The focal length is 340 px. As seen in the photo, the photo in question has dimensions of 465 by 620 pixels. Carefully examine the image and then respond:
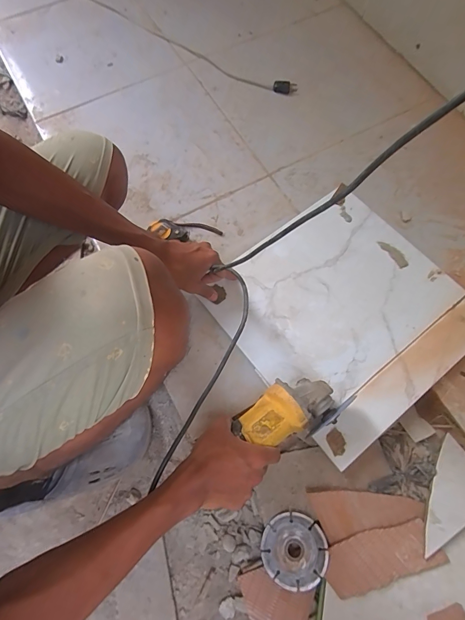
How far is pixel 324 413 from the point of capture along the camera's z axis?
0.52 m

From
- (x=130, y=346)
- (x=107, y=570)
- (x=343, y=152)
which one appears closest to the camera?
(x=130, y=346)

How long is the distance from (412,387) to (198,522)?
0.42 metres

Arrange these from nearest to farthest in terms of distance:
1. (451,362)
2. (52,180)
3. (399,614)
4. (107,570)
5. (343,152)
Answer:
(107,570) < (52,180) < (399,614) < (451,362) < (343,152)

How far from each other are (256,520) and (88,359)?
45.0cm

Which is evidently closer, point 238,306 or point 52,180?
point 52,180

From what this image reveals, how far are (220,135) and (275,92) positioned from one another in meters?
0.21

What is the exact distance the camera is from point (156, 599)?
0.51m

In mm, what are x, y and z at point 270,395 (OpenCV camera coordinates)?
(57, 128, 508)

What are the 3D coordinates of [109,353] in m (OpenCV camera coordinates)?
(-0.092, 0.033, 0.254)

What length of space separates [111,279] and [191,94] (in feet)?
2.64

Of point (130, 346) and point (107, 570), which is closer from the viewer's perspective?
point (130, 346)

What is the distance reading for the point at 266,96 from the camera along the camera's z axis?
2.878 ft

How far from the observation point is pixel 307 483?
1.819 feet

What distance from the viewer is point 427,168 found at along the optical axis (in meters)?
0.77

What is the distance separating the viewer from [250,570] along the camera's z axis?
1.714 feet

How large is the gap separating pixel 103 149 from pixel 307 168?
44.8 cm

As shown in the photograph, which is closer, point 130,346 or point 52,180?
point 130,346

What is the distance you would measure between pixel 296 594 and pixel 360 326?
0.43 m

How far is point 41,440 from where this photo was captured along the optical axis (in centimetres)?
27.8

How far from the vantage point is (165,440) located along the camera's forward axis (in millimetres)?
600

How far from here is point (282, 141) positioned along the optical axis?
0.80m

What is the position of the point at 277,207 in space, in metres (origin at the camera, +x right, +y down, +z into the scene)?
(0.096, -0.220, 0.731)
